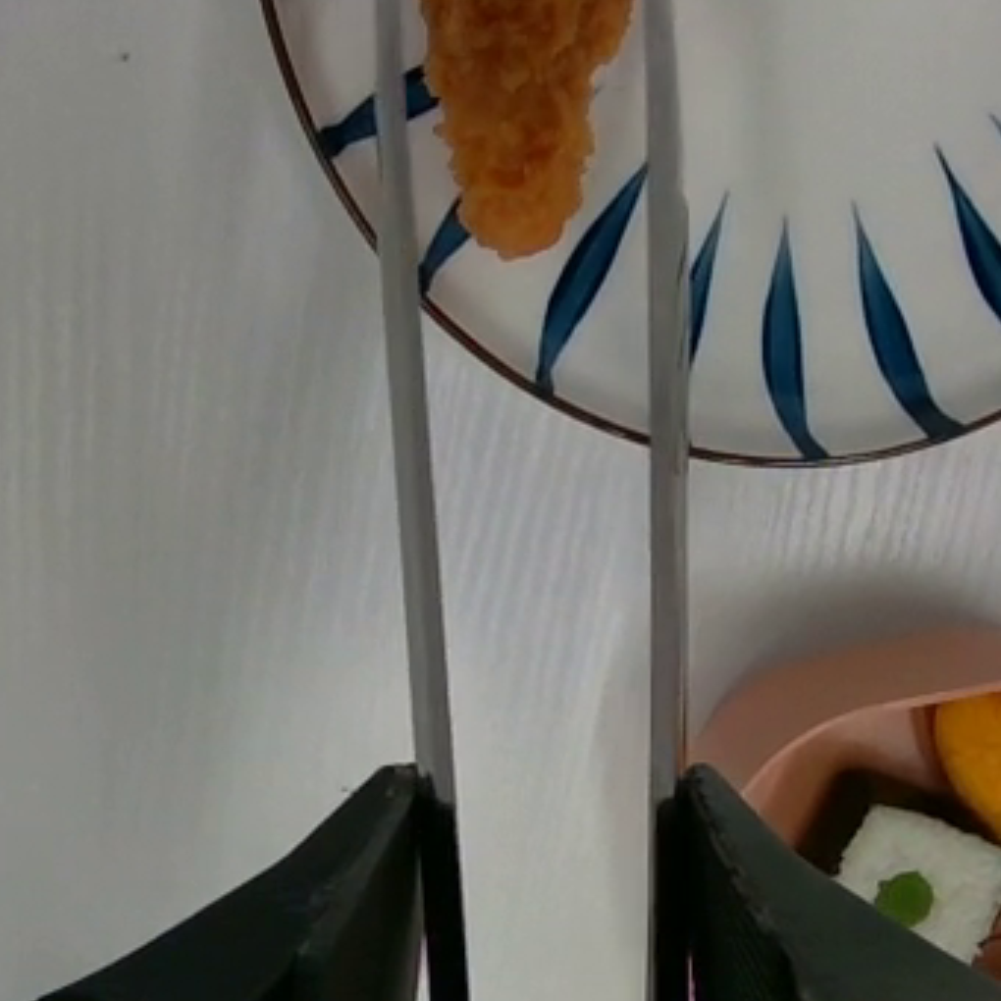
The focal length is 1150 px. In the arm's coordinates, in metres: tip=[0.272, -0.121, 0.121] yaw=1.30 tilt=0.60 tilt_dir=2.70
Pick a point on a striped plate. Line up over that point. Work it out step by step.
Striped plate: pixel (973, 151)
Spot straight below the gripper: (495, 597)
Error right in the picture: about 0.095 m
Error up in the picture: about 0.091 m
Picture right, in the arm's axes = (cos(yaw), sin(yaw)) = (cos(1.30), sin(1.30)) = (0.267, 0.964)
Picture up, in the arm's axes = (-sin(yaw), cos(yaw)) = (-0.964, 0.267)
Move = error right * picture right + error up * picture up = 0.095 * (0.267, 0.964) + 0.091 * (-0.964, 0.267) = (-0.062, 0.116) m
Goal = tip + move = (0.272, -0.121) + (-0.062, 0.116) = (0.210, -0.005) m
Length of the move = sqrt((-0.062)^2 + 0.116^2) = 0.132 m
Lined up before the move (within 0.02 m)? 0.132 >= 0.02, so no
